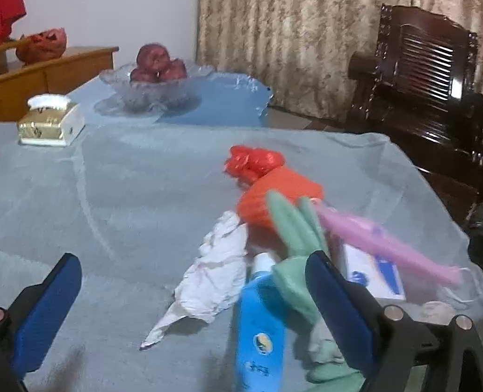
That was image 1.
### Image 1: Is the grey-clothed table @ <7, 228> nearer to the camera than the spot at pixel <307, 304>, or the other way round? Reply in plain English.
The spot at pixel <307, 304> is closest.

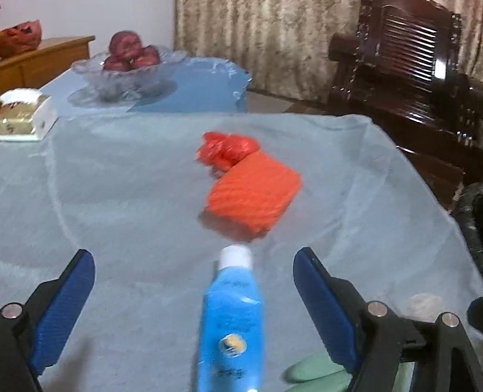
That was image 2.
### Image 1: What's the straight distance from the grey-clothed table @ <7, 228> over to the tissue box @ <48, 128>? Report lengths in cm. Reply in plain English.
I get 23.5 centimeters.

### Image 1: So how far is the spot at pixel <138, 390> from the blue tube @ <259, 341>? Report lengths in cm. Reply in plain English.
Just about 9.5 centimeters.

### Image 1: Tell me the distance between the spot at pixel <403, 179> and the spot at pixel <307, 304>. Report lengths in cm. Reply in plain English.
It's about 29.6 centimeters.

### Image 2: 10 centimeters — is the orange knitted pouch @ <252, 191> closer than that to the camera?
No.

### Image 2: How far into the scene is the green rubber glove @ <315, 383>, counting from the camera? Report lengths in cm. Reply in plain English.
Approximately 16.6 centimeters.

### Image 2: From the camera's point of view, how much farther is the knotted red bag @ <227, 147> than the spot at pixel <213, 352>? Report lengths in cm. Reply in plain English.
Approximately 17.7 centimeters.

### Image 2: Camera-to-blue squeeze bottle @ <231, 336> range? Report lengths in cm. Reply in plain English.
Around 18.7 centimeters.

